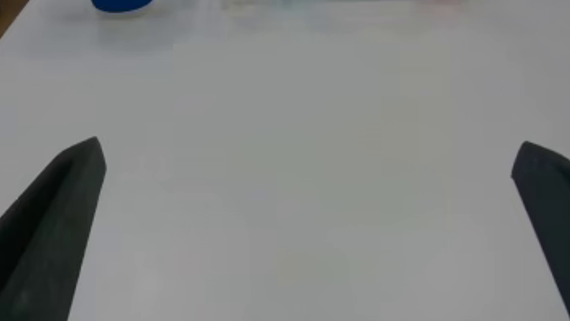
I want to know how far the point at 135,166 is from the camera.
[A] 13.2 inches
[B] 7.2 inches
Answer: A
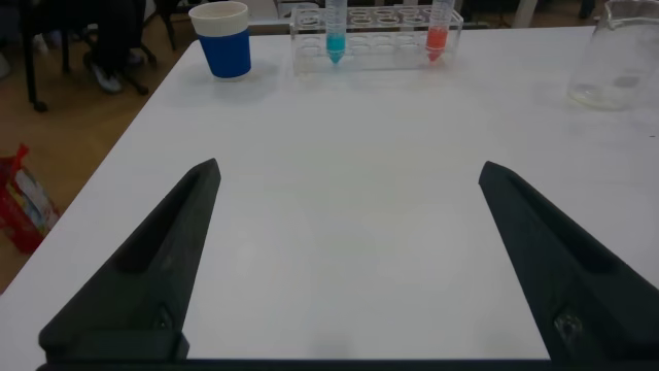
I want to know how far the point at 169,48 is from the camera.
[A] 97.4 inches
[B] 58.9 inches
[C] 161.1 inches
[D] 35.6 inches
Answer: A
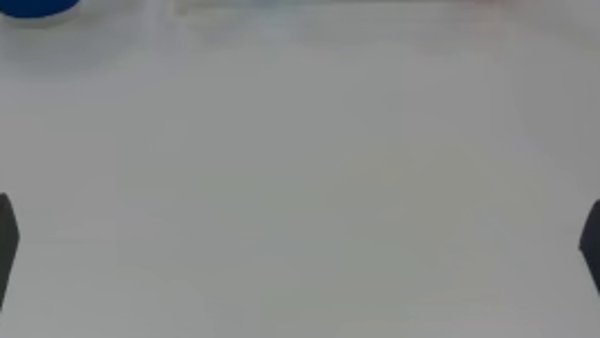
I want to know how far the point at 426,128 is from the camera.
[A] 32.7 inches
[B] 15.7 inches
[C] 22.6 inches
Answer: B
